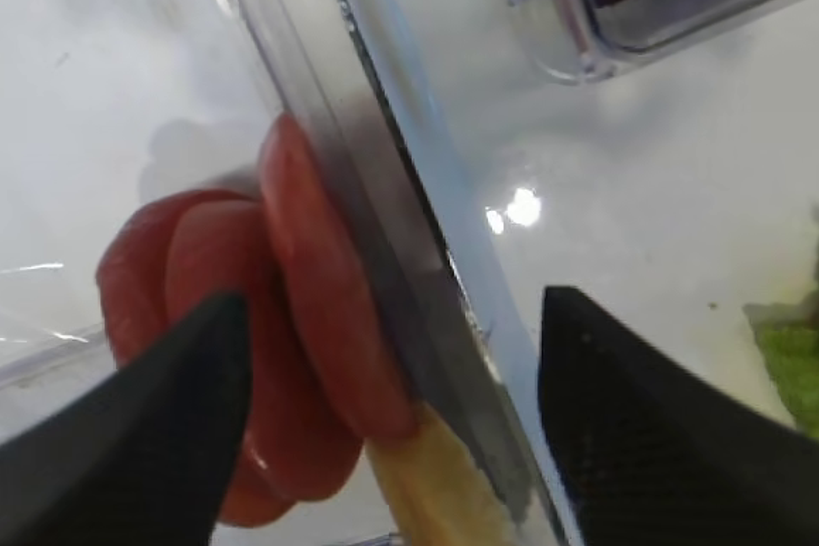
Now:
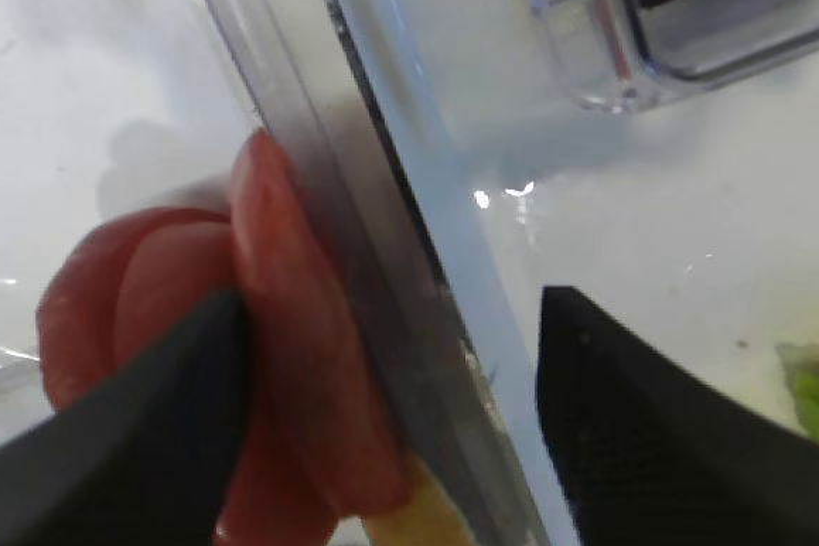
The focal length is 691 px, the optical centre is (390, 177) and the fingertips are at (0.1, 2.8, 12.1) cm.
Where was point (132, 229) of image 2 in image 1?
[174, 205]
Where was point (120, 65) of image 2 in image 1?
[160, 71]
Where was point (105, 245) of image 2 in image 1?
[152, 217]
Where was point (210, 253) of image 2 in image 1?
[244, 219]
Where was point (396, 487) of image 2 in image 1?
[406, 421]
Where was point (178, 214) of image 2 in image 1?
[213, 194]
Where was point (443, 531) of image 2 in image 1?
[448, 458]
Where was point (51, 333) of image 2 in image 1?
[113, 285]
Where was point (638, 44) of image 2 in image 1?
[592, 25]
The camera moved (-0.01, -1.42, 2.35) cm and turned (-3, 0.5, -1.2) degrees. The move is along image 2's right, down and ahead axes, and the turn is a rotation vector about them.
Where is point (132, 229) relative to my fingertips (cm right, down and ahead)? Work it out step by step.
Match in image 1: (174, 205)
Lens distortion: small
Corrected for the turn = (174, 205) rotated by (3, -0.5, 1.2) degrees = (167, 164)
Parallax in y = 164 - 229 = -65 px
Pixels from centre = 164 - 177 = -13 px
Depth = (focal length · move down - pixels from centre · move ahead) / parallax = (691 · (-1.42) - (-13) · 2.35) / (-65) = (-981.22 - (-30.55)) / (-65) = -950.67 / (-65) = 14.6 cm
Right of the camera = (x - centre x) · depth / focal length = (132 - 390) · 14.6 / 691 = -5.5 cm
Down from the camera = (y - centre y) · depth / focal length = (229 - 177) · 14.6 / 691 = 1.1 cm
From the fingertips = (right, down, depth) - fingertips = (-5.5, 1.1, 14.6) - (0.1, 2.8, 12.1) = (-5.6, -1.7, 2.5) cm
Between the fingers? no
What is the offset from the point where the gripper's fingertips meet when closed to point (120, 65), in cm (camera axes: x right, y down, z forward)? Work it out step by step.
Match in image 1: (160, 71)
Lens distortion: small
Corrected for the turn = (160, 71) rotated by (3, -0.5, 1.2) degrees = (154, 28)
Parallax in y = 28 - 65 = -37 px
Pixels from centre = 28 - 177 = -149 px
Depth = (focal length · move down - pixels from centre · move ahead) / parallax = (691 · (-1.42) - (-149) · 2.35) / (-37) = (-981.22 - (-350.15)) / (-37) = -631.07 / (-37) = 17.1 cm
Right of the camera = (x - centre x) · depth / focal length = (120 - 390) · 17.1 / 691 = -6.7 cm
Down from the camera = (y - centre y) · depth / focal length = (65 - 177) · 17.1 / 691 = -2.8 cm
From the fingertips = (right, down, depth) - fingertips = (-6.7, -2.8, 17.1) - (0.1, 2.8, 12.1) = (-6.8, -5.6, 5.0) cm
Between the fingers? no
